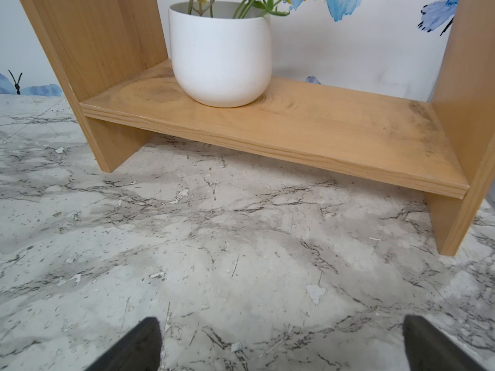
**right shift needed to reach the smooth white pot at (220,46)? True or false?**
False

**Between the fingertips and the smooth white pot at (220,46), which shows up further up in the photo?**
The smooth white pot at (220,46)

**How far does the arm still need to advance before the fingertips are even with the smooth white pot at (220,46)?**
17.5 cm

